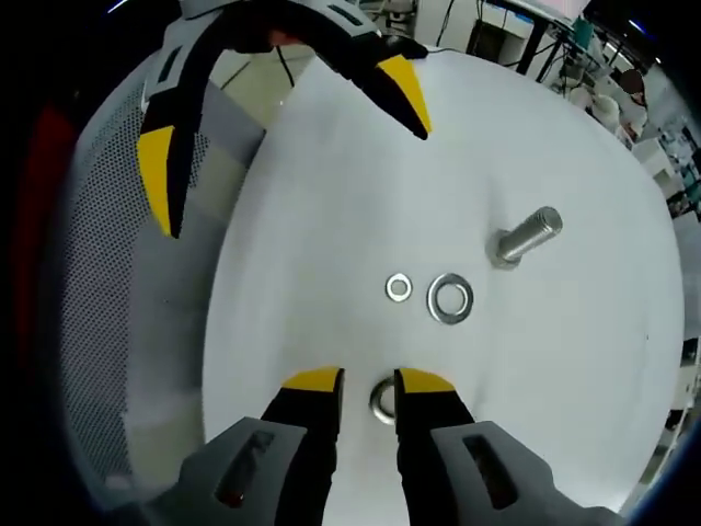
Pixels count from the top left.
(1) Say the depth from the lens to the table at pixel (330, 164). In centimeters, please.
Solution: 19.0
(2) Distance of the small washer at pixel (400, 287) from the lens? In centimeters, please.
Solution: 16.1
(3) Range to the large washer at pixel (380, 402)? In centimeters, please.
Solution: 14.0
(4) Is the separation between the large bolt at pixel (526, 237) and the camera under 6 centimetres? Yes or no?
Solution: no
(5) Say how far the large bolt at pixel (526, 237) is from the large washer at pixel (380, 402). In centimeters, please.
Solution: 14.7
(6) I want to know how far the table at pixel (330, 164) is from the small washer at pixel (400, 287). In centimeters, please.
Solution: 12.1
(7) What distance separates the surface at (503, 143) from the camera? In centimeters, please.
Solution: 19.4
